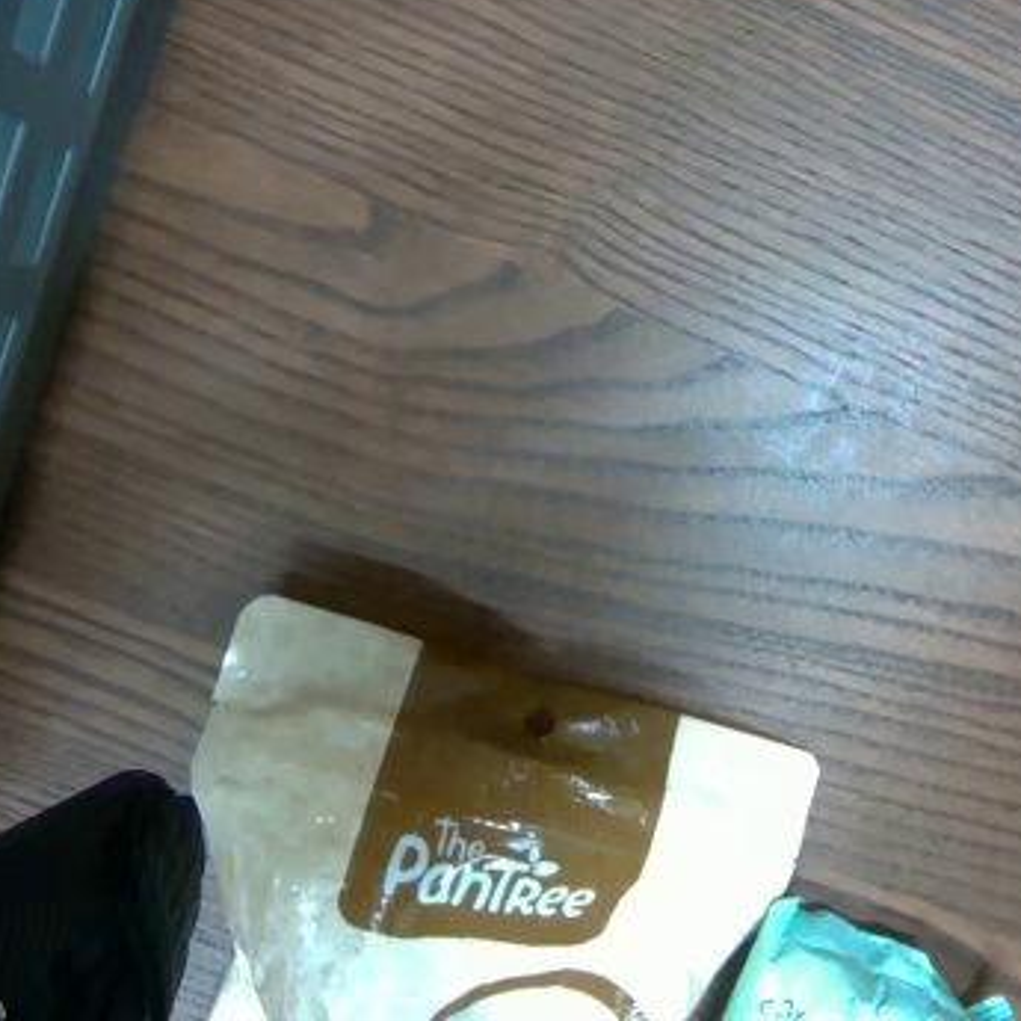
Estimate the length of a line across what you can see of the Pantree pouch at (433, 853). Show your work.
True size ≈ 14.3 cm
Edge pixels: (193, 785), (740, 940)
Size in the image = √((740 - 193)² + (940 - 785)²) = 569 px
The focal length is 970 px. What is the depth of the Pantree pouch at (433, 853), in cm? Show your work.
Depth = focal length · true size / size in the image = 970 · 14.3 / 569 = 24.4 cm
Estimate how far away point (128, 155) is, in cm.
23.8
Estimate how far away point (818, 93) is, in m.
0.25
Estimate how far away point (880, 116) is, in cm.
24.8
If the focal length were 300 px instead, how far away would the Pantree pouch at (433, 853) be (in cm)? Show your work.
Depth = focal length · true size / size in the image = 300 · 14.3 / 569 = 7.5 cm
